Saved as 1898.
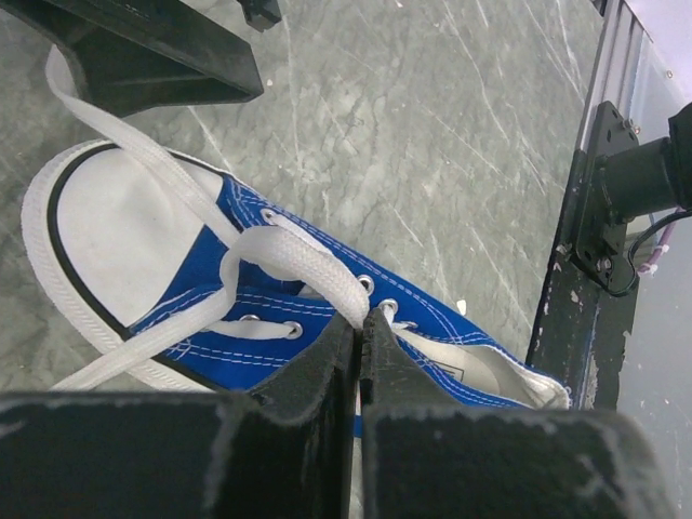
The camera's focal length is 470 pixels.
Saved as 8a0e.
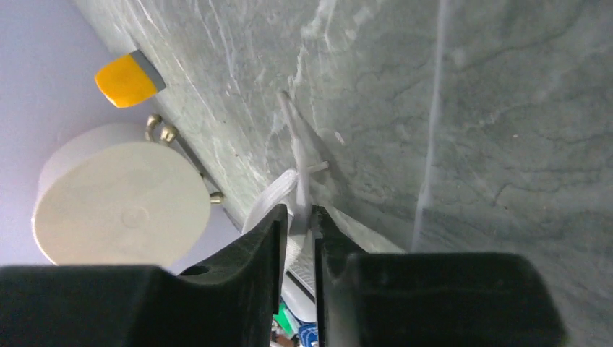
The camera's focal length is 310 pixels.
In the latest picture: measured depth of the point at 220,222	83.7 centimeters
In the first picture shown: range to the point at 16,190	19.1 centimeters
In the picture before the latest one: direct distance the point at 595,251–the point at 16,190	40.2 centimeters
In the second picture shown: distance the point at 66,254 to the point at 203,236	37.3 centimeters
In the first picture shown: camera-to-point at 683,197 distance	35.6 centimeters
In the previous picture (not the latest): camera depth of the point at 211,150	23.6 centimeters
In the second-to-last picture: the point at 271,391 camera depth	8.3 centimeters
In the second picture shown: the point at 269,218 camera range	11.9 centimeters
